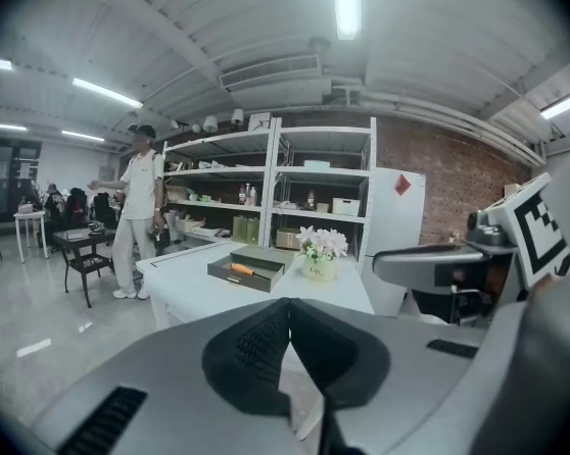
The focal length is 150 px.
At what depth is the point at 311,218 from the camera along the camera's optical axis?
6.807 feet

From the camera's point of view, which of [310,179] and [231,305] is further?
[310,179]

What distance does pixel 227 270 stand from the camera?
46.3cm

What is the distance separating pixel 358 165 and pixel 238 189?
1.798 m

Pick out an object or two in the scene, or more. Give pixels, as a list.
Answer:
- screwdriver (243,269)

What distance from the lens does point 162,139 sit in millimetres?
2895

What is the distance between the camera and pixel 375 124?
1179mm

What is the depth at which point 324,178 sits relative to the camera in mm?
1629

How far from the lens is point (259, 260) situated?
0.585 m

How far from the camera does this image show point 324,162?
1.374 metres

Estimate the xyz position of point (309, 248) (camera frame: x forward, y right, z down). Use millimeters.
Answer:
(510, 80, 70)

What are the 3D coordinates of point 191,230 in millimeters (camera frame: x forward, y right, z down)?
(1867, -1242, 37)

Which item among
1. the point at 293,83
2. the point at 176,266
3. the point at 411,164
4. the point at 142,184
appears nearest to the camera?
the point at 176,266

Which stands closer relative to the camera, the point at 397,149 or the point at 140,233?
the point at 140,233

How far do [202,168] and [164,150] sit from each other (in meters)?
0.979

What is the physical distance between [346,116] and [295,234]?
72.97 inches

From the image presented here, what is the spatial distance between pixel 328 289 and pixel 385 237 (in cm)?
114.8

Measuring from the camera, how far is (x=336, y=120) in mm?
1877
